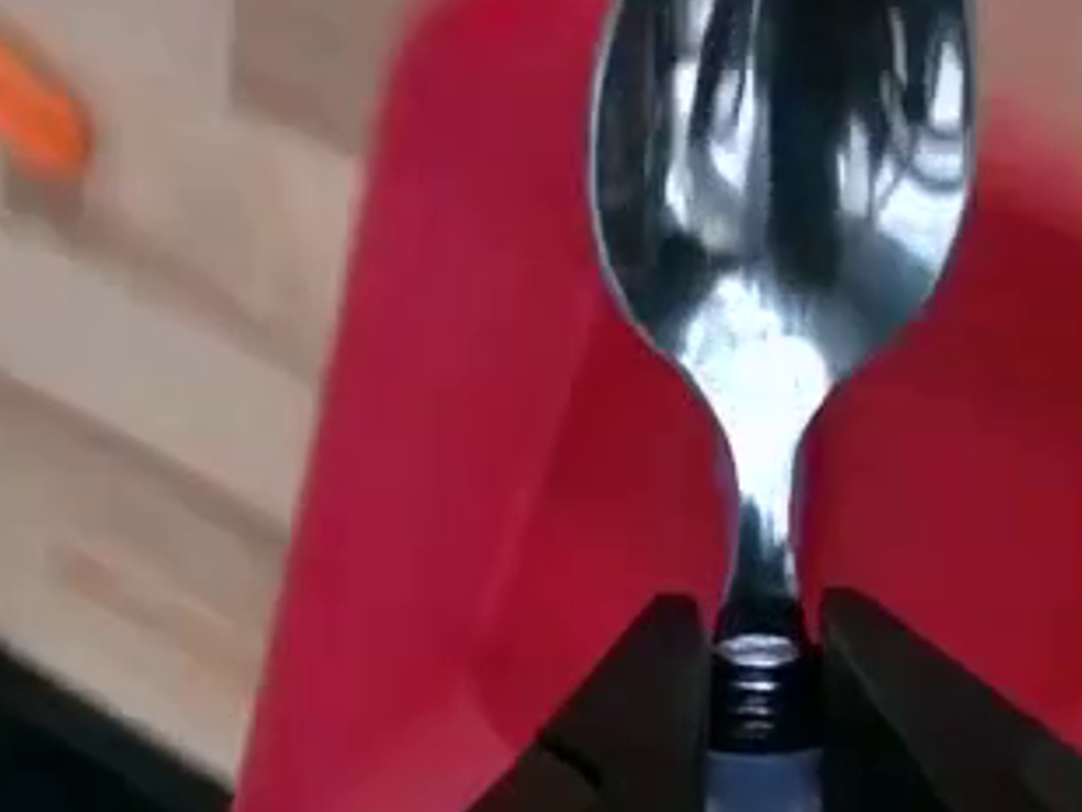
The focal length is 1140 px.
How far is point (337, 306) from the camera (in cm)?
23.3
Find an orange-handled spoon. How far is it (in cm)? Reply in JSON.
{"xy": [22, 103], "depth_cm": 24.2}
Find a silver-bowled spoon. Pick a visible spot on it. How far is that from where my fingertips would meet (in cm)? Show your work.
Where the fingertips would meet: pixel (759, 641), depth ≈ 10.9 cm
Silver-bowled spoon: pixel (786, 75), depth ≈ 10.2 cm
Ahead = object depth - fingertip depth = 10.2 - 10.9 = -0.7 cm
Right of the fingertips ≈ 0.2 cm
Down from the fingertips ≈ -5.2 cm
Straight-line distance = √(ahead² + right² + down²) = √((-0.7)² + 0.2² + (-5.2)²) = 5.3 cm
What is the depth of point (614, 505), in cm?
22.3
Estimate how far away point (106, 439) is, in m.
0.282
